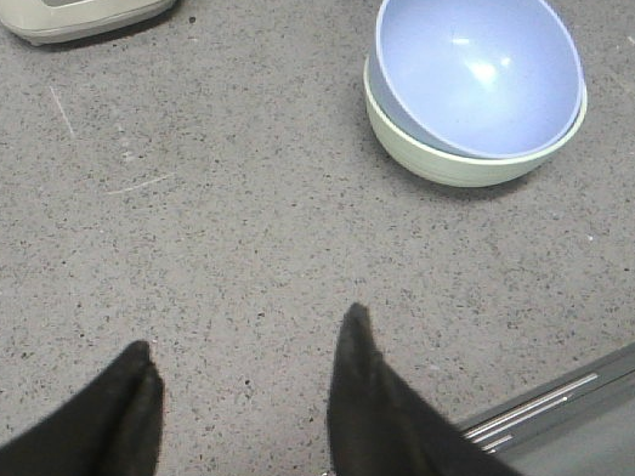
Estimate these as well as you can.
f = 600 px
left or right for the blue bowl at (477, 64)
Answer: From what I can see, right.
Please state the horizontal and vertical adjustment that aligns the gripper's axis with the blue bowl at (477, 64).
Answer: It's 0.158 meters to the right and 0.048 meters up.
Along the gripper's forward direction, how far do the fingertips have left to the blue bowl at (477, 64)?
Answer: 0.335 meters from the fingertips.
